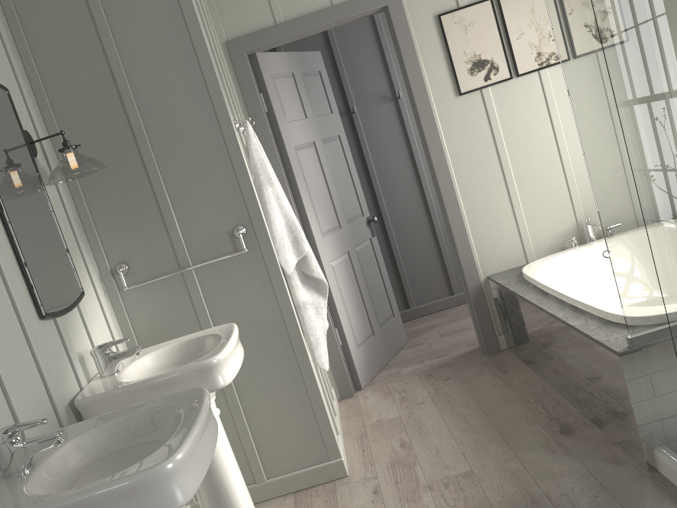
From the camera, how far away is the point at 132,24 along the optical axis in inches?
110

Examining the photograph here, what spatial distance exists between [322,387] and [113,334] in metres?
1.06

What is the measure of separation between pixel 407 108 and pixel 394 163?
1.39 feet

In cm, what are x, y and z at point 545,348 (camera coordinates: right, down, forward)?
(99, 45, 329)

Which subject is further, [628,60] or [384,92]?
[384,92]

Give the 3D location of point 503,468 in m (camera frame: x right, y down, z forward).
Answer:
(0.67, 0.87, 2.75)

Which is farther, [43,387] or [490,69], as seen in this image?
[490,69]

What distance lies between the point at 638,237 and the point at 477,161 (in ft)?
6.37

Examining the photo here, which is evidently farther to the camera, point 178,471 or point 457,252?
point 457,252

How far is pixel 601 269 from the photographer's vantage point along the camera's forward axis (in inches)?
150

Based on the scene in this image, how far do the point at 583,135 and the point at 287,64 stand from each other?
2322 mm

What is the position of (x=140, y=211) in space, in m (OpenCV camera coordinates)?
(-0.86, -0.18, 2.89)

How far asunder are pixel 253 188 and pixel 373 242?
6.20ft

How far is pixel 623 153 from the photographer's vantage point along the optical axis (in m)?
2.03

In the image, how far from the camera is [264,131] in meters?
3.86

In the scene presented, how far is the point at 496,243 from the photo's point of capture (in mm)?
4034

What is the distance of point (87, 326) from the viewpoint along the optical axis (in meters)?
2.54

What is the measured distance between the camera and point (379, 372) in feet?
14.3

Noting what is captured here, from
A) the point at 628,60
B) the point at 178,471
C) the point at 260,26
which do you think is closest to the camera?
the point at 178,471

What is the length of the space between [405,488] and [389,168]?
2932 millimetres

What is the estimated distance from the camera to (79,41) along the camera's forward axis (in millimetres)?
2791

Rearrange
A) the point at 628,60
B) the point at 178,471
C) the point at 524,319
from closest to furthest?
the point at 178,471 → the point at 628,60 → the point at 524,319

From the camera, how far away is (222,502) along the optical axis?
243cm
